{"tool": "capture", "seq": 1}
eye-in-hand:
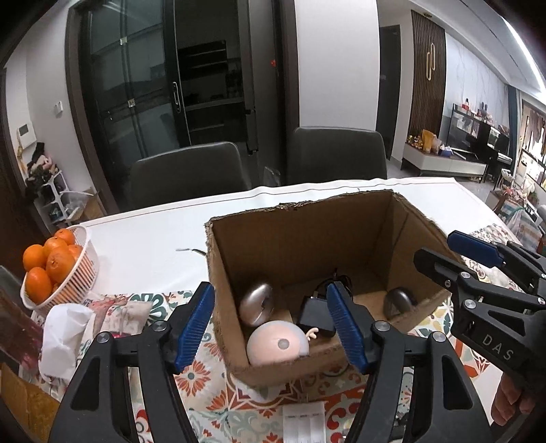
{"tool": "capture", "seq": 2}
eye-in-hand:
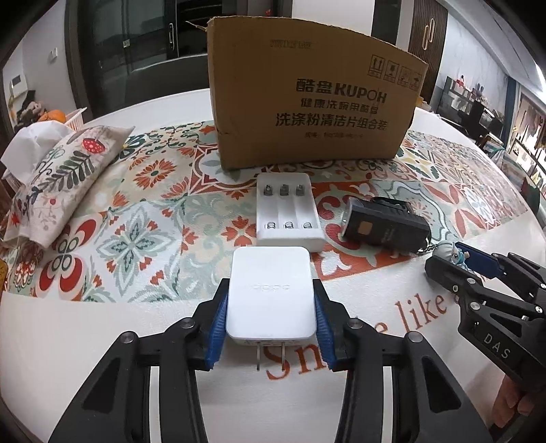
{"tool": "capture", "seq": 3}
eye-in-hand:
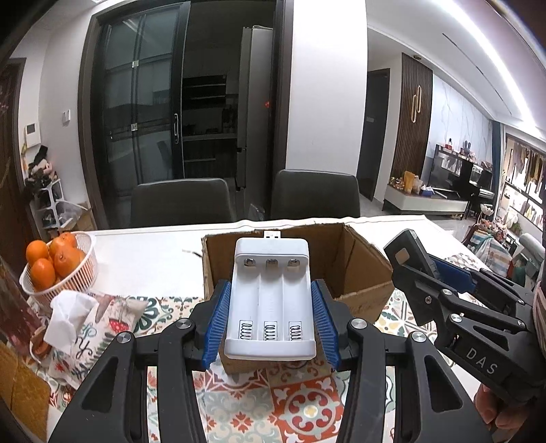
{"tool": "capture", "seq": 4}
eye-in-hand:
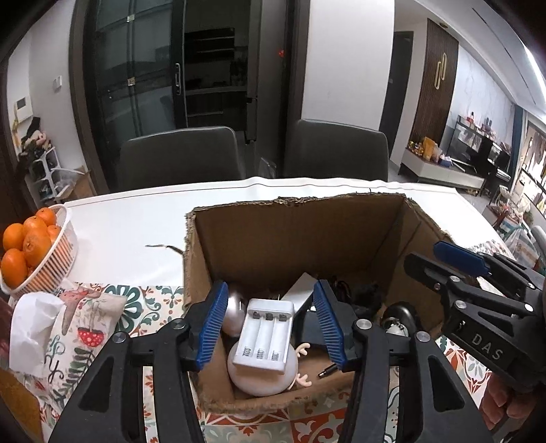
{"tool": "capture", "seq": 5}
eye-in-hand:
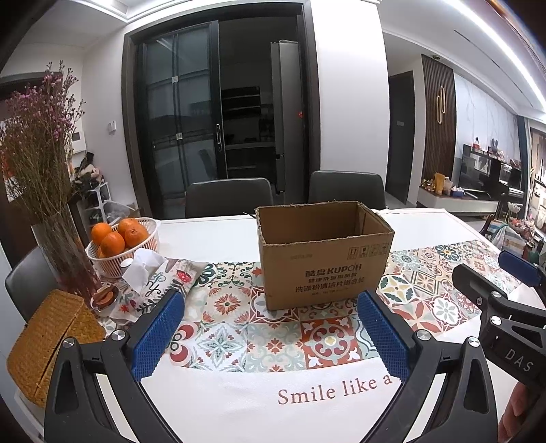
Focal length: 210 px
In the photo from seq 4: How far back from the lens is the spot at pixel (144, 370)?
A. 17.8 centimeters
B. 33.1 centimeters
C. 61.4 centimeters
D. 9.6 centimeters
A.
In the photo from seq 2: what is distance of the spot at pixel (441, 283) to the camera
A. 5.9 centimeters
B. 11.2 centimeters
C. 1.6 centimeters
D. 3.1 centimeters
B.
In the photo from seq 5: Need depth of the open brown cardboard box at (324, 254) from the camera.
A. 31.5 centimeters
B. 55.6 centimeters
A.
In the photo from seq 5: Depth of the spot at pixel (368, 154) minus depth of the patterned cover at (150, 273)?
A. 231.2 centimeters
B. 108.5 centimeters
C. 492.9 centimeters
B.
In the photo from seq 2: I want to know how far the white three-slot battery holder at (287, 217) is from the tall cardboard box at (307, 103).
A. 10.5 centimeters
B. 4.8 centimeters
A.
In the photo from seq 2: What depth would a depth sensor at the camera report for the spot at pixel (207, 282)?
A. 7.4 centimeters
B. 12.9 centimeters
B.
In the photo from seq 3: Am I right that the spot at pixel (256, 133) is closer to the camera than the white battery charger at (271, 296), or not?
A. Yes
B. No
B.
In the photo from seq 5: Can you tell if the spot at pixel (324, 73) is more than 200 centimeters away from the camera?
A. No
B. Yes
A.
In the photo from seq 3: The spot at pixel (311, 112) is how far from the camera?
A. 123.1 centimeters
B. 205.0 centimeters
A.
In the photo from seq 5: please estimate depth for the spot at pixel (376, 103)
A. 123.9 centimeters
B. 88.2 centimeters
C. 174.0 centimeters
A.
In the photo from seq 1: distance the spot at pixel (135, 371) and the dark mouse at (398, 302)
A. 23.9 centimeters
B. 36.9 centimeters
B.
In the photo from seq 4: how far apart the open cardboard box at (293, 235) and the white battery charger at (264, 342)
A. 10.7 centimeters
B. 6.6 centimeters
A.
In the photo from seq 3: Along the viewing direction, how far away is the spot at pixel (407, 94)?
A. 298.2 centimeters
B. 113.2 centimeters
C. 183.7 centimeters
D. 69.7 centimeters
C.
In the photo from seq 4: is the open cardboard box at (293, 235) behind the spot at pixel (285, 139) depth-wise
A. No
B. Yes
A.
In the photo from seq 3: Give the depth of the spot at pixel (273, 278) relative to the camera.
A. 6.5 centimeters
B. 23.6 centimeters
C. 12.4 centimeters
C.
